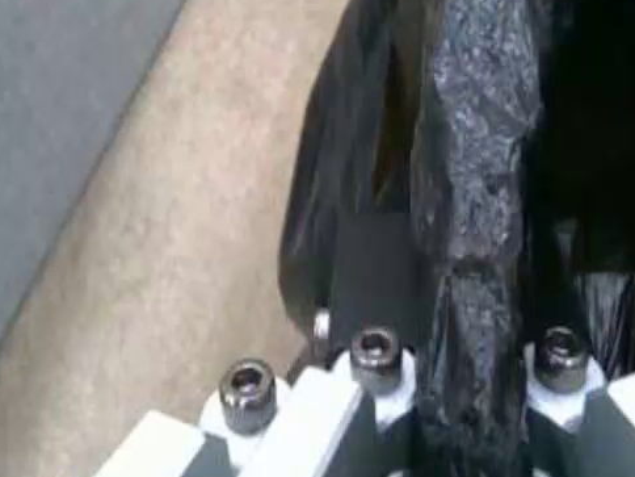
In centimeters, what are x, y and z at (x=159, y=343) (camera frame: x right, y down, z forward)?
(-10.9, 5.5, 46.7)

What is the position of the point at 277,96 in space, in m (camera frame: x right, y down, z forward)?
(-0.032, -0.088, 0.536)

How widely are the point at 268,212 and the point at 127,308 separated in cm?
11.4

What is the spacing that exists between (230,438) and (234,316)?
0.369 meters

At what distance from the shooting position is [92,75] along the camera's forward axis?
518mm

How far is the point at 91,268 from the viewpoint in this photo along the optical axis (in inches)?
20.02

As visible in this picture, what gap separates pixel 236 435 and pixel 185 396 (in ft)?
1.190

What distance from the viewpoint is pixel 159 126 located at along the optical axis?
551 millimetres

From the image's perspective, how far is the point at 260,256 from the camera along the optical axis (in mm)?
476

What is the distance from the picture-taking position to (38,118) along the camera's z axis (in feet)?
1.569

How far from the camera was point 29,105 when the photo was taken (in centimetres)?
46.9

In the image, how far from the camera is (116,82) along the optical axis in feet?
1.778

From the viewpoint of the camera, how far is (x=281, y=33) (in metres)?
0.565

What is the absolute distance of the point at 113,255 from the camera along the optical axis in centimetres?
50.8

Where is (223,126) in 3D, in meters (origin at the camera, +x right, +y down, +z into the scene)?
(-0.075, -0.069, 0.535)
